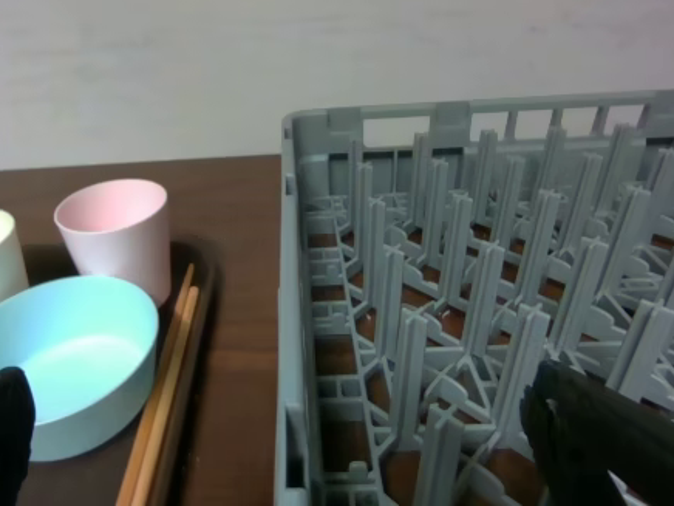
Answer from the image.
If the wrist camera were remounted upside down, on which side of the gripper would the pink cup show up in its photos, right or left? right
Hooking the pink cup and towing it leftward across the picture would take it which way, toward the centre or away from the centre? away from the centre
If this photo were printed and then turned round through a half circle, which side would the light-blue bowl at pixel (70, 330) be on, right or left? right
